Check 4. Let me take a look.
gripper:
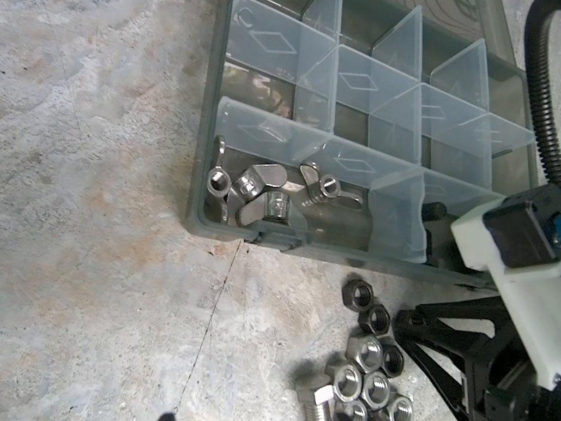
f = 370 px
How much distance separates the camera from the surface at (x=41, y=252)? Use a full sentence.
The camera depth at the surface at (x=41, y=252) is 19.6 centimeters.
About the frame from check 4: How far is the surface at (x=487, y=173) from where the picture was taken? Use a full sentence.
The surface at (x=487, y=173) sits 29.8 centimeters from the camera.
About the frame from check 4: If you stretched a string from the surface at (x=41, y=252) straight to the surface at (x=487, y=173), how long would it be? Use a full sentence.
A straight line from the surface at (x=41, y=252) to the surface at (x=487, y=173) would be 31.3 centimeters long.
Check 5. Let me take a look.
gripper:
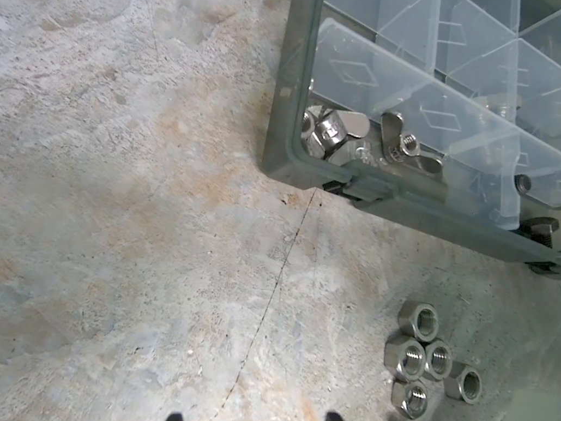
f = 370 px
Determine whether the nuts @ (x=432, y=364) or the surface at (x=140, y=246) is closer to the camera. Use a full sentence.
Comparing how far the nuts @ (x=432, y=364) and the surface at (x=140, y=246) are from the camera, the nearer is the surface at (x=140, y=246).
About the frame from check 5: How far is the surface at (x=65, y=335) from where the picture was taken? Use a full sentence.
The surface at (x=65, y=335) sits 16.1 centimeters from the camera.
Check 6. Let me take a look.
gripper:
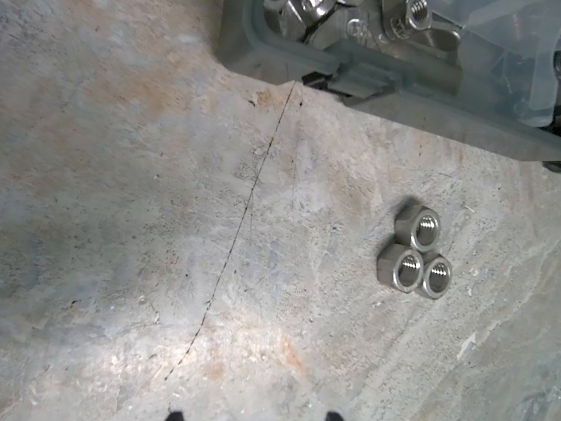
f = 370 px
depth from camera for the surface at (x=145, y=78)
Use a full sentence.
In this image, the depth of the surface at (x=145, y=78) is roughly 14.9 centimeters.
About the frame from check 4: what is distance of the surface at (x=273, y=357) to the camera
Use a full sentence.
Relative to the camera, the surface at (x=273, y=357) sits at a depth of 24.9 centimeters.
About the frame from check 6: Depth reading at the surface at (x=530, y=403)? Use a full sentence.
Judging by eye, the surface at (x=530, y=403) is 30.8 centimeters from the camera.
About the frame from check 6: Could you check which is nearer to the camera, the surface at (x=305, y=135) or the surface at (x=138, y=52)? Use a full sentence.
Weighing the surface at (x=305, y=135) against the surface at (x=138, y=52) for camera distance, the nearer is the surface at (x=138, y=52).
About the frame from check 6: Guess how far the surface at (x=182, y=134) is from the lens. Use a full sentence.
The z-distance from the camera to the surface at (x=182, y=134) is 15.8 centimeters.
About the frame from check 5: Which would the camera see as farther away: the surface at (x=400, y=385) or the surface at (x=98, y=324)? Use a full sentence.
From the camera's viewpoint, the farther of the surface at (x=400, y=385) and the surface at (x=98, y=324) is the surface at (x=400, y=385).
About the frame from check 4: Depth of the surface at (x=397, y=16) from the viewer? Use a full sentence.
Along the camera's viewing axis, the surface at (x=397, y=16) is 30.7 centimeters out.
